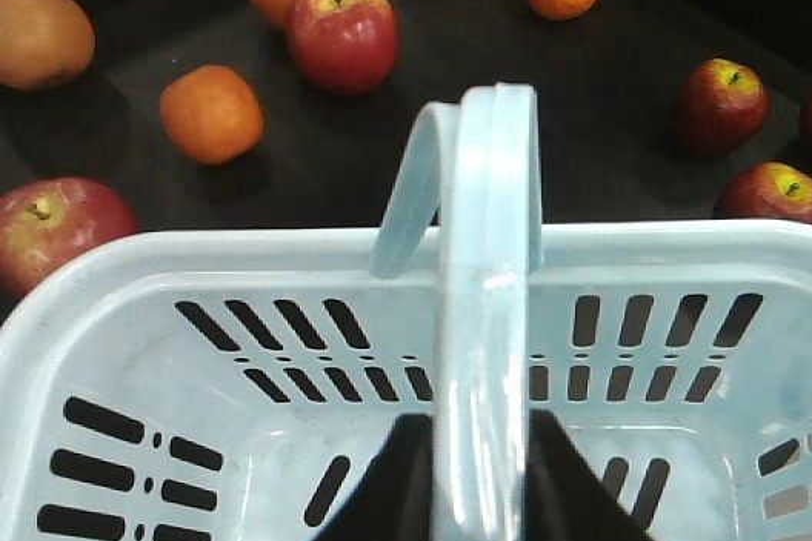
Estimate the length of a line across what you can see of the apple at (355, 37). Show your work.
Physical size: about 8.9 cm
Edges: (288, 37), (397, 37)
Size in the image = 397 - 288 = 109 px
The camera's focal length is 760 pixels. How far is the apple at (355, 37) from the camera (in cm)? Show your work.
Distance from the camera = focal length * physical size / size in the image = 760 * 8.9 / 109 = 62.1 cm
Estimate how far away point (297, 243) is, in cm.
23.9
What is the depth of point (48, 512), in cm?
24.0
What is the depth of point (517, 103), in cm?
13.0
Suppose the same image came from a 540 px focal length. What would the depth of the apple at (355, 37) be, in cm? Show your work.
Distance from the camera = focal length * physical size / size in the image = 540 * 8.9 / 109 = 44.1 cm
